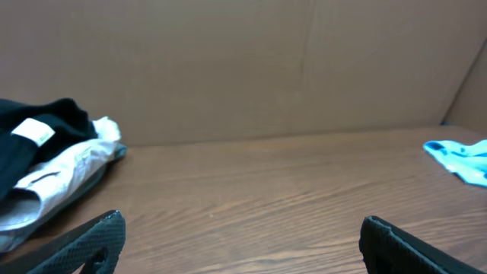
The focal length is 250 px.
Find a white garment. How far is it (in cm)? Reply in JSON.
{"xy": [56, 177], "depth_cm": 30.9}
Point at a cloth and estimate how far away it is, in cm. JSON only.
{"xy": [462, 158], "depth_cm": 63.6}
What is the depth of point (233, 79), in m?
0.595
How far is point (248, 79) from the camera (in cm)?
60.6
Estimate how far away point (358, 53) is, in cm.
66.9
